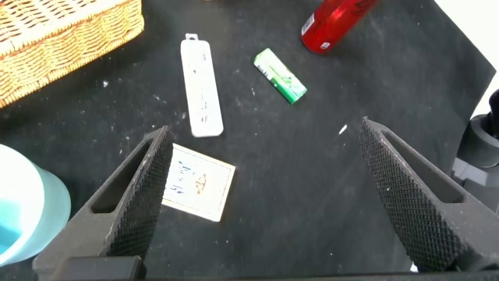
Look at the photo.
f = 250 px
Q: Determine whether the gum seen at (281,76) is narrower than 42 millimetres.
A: Yes
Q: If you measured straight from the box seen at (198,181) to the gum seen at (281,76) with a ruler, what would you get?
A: They're about 183 millimetres apart.
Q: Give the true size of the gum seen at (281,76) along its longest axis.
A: About 82 millimetres.
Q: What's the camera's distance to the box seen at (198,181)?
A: 262 millimetres, roughly.
